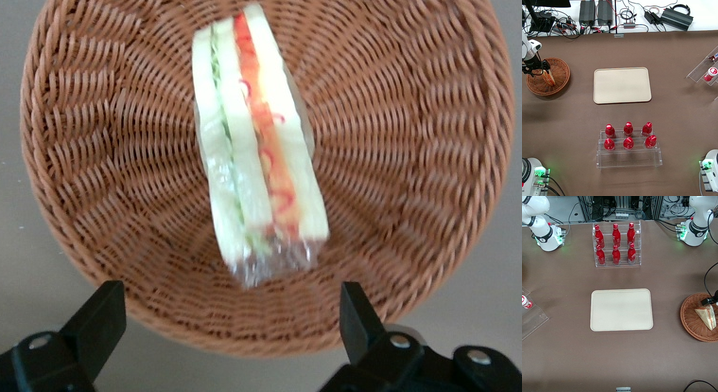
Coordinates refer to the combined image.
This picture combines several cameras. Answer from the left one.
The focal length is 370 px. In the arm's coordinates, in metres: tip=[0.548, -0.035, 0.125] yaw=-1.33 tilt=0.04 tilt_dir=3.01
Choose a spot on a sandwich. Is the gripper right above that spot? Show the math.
Sandwich: pixel (256, 174)
Spot straight below the gripper: (247, 204)
Offset right in the image ≈ 0.010 m
Offset up in the image ≈ 0.050 m
Image right, in the arm's axes = (cos(yaw), sin(yaw)) = (cos(-1.33), sin(-1.33)) = (0.238, -0.971)
Image up, in the arm's axes = (-sin(yaw), cos(yaw)) = (0.971, 0.238)
Move = offset right × image right + offset up × image up = 0.010 × (0.238, -0.971) + 0.050 × (0.971, 0.238) = (0.051, 0.002) m
Target = tip + move = (0.548, -0.035) + (0.051, 0.002) = (0.599, -0.033) m
Distance to move = √(0.051² + 0.002²) = 0.051 m
Lined up (within 0.02 m)? 0.051 ≥ 0.02, so no
